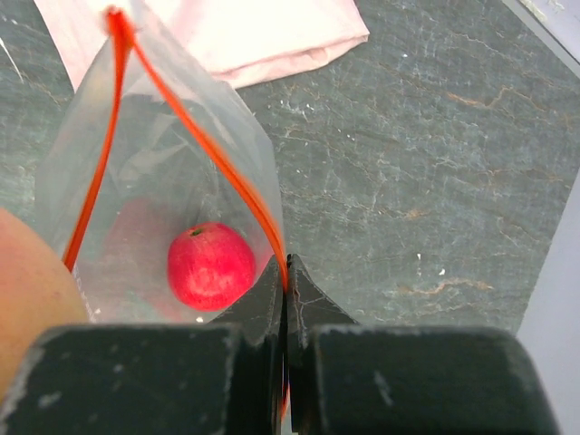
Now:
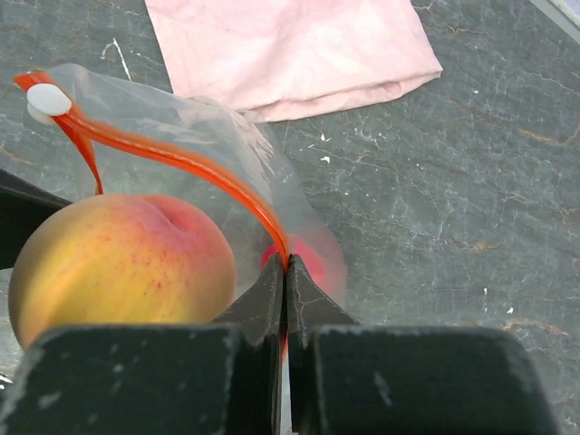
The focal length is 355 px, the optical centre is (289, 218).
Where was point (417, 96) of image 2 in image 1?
[345, 62]
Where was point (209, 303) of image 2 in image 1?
hidden
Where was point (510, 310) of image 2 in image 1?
[442, 272]
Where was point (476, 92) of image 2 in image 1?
[405, 56]
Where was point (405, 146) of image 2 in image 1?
[335, 117]
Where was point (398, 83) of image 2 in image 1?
[323, 49]
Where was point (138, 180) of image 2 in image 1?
[36, 174]
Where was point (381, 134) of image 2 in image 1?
[309, 105]
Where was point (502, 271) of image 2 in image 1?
[434, 236]
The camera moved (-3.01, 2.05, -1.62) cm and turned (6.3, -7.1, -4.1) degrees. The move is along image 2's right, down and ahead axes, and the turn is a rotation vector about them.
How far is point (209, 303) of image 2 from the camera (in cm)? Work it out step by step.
Match in image 1: hidden, so can't triangulate
Estimated depth ≈ 12.5 cm
